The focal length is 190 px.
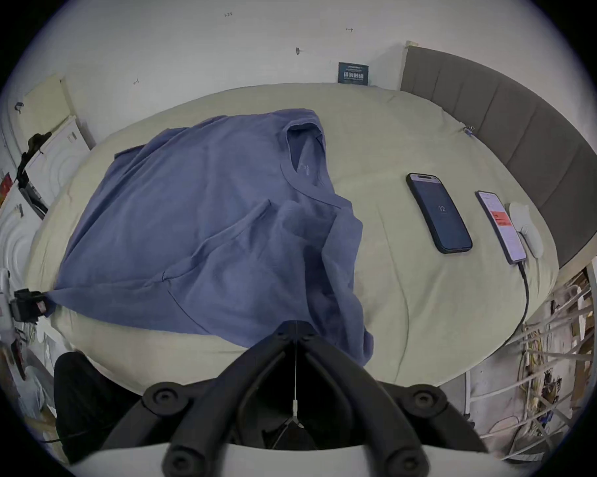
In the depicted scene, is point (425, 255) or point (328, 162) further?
point (328, 162)

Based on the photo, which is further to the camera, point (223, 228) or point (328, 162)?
point (328, 162)

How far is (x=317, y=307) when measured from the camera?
161mm

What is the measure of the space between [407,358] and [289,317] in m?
0.124

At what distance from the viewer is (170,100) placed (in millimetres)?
737

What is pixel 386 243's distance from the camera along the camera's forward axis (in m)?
0.208

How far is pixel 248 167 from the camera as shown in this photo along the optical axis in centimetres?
27.1

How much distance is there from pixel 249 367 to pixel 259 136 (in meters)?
0.357

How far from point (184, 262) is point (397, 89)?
131.0cm

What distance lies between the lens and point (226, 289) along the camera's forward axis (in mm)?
173

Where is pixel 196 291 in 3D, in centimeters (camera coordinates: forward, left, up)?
(17.0, 10.6, -5.5)

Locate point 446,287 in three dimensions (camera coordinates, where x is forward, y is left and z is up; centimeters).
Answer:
(17.4, -17.7, -5.8)

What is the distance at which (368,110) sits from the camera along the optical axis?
432 mm

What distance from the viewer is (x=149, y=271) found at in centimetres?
18.8

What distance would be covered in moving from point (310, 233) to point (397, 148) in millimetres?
281

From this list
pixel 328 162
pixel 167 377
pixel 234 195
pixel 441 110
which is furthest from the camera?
pixel 441 110

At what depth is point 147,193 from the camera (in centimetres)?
25.6

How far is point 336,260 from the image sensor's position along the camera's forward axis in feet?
0.559

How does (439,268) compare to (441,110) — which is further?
(441,110)

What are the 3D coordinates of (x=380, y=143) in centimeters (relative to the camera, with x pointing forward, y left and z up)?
(32.3, -16.6, 19.2)

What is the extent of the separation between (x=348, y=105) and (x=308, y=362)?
2.034ft

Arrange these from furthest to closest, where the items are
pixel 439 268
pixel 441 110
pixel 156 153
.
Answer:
pixel 441 110 → pixel 156 153 → pixel 439 268

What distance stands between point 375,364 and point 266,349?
12.6 centimetres
